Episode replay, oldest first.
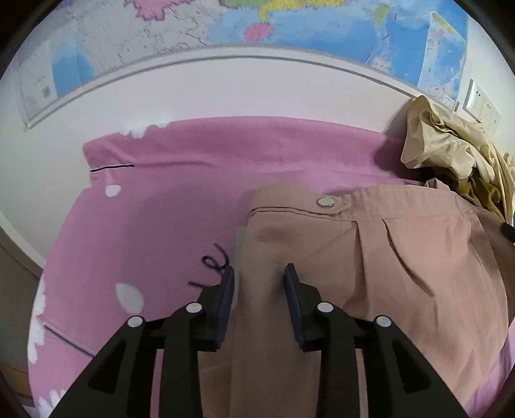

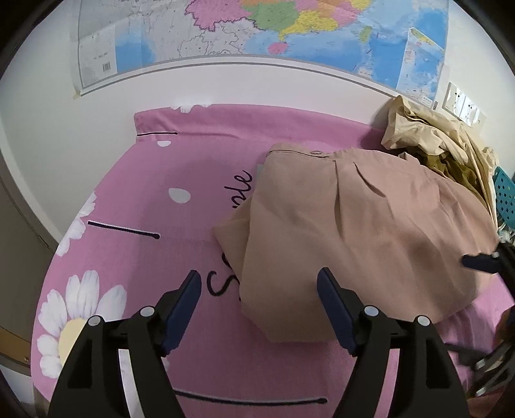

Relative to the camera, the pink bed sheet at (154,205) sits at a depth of 0.22 metres.
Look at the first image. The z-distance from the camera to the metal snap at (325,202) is 0.16 metres.
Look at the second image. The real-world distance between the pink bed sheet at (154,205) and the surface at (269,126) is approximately 0.28 metres.
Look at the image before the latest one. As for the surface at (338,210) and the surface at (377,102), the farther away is the surface at (377,102).
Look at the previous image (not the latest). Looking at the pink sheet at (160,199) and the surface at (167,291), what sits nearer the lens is the surface at (167,291).
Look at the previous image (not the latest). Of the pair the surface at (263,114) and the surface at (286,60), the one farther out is the surface at (263,114).
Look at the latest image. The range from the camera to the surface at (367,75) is 0.28 metres.
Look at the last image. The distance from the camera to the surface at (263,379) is 0.12 metres.
